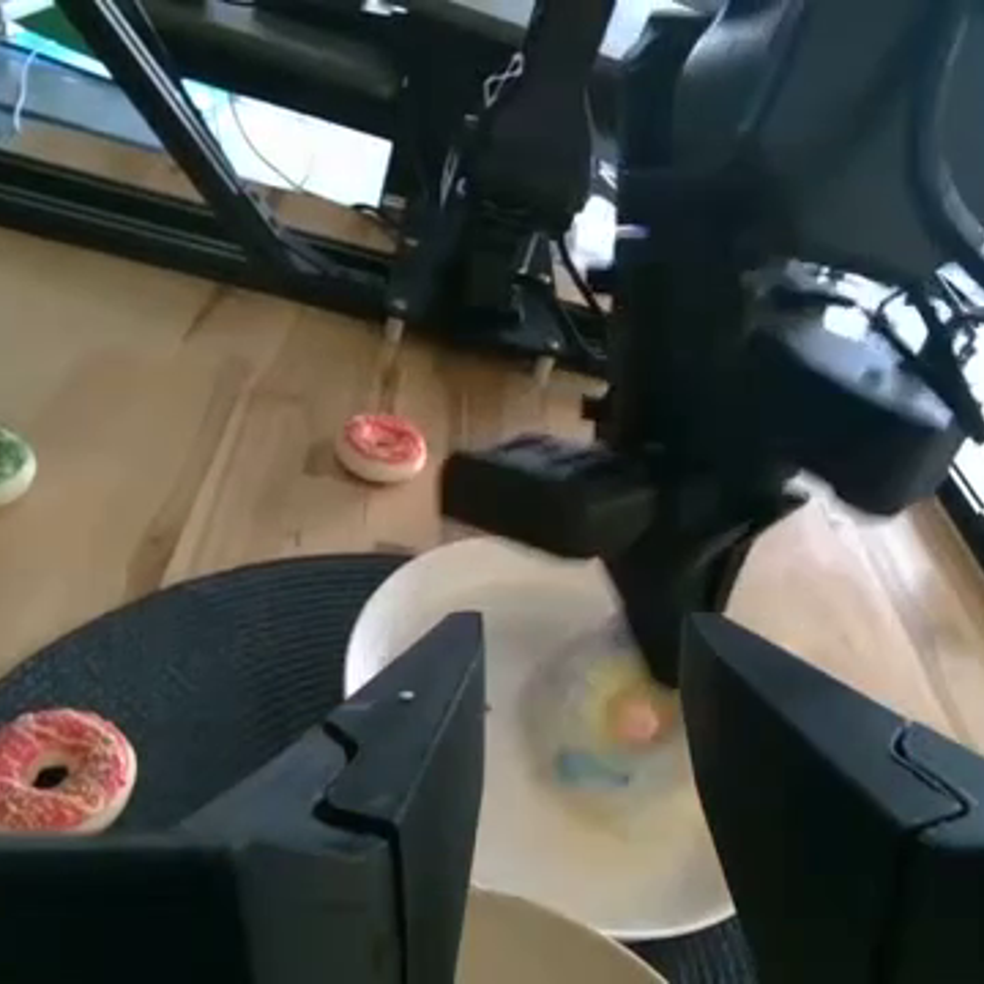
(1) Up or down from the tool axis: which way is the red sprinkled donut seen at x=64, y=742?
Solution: down
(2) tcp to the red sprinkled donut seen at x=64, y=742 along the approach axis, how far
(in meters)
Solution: 0.150
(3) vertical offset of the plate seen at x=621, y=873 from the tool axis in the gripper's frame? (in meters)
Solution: 0.177 down
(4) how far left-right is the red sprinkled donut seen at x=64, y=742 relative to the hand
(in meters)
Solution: 0.162 to the left
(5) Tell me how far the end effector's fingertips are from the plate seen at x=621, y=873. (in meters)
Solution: 0.231
